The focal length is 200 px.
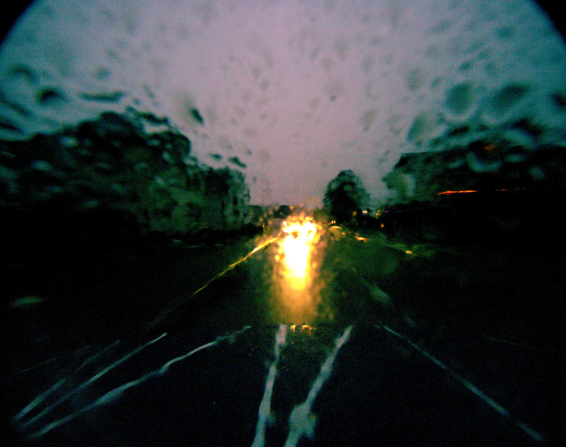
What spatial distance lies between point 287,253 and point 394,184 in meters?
29.5

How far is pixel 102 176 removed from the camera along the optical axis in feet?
41.1

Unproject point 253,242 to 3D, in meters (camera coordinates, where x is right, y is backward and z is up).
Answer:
(-2.61, -17.15, -1.42)

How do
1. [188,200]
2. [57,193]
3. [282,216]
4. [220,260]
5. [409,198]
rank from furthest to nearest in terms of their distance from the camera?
1. [282,216]
2. [409,198]
3. [188,200]
4. [57,193]
5. [220,260]

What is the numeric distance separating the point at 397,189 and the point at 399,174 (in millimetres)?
2465

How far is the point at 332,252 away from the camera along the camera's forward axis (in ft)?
35.3

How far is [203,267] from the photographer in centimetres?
762

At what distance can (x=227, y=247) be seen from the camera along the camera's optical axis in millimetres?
14723

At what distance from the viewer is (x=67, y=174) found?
12.7 metres

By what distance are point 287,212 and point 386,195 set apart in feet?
179

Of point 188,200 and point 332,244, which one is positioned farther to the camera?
point 188,200

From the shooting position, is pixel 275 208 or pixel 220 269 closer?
pixel 220 269

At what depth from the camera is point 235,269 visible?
303 inches

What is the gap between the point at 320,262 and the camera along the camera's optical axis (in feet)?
27.5

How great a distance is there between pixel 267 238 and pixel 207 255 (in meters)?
11.0

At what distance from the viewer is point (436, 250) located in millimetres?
10637

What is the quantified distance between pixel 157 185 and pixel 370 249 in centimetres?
1486

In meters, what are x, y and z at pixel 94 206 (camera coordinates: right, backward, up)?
(-12.07, -12.64, 1.25)

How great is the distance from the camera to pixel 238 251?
11693mm

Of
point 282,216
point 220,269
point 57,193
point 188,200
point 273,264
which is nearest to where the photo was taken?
point 220,269

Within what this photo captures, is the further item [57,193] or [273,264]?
[57,193]

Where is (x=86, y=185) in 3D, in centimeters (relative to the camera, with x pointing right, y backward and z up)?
(-1260, -1268, 258)

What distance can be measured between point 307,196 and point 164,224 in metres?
15.5
